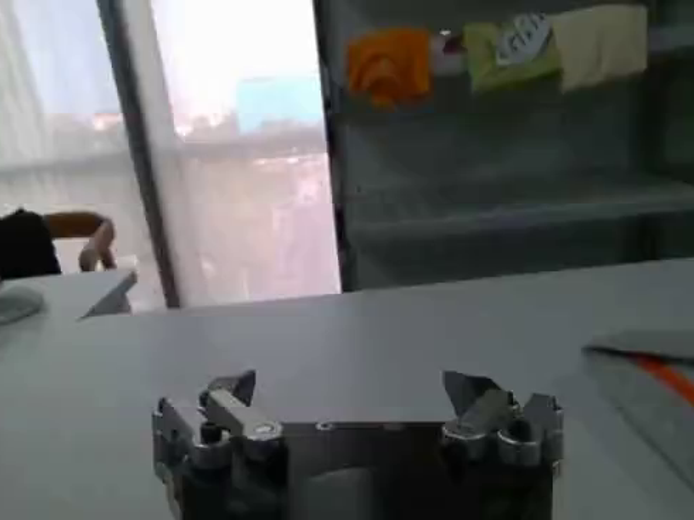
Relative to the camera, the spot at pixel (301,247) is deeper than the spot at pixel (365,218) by 0.55 m.
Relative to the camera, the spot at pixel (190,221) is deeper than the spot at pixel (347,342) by 1.27 m.
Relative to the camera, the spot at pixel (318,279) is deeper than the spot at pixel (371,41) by 0.78 m.
